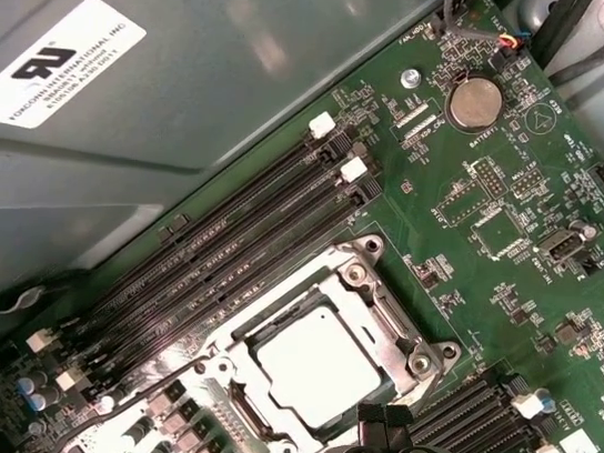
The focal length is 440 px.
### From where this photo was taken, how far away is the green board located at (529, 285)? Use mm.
About 183 millimeters

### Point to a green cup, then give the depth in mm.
Can't see any green cup

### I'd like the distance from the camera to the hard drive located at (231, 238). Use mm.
Hard drive not found

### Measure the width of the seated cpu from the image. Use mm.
About 43 millimeters

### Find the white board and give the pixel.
No white board in this image

